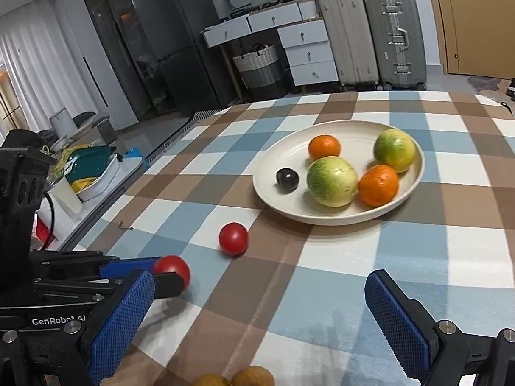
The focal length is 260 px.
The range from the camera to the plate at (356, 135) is 33.4 centimeters.
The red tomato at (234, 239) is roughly 2.8 centimeters across.
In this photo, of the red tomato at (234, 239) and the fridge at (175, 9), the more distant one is the fridge.
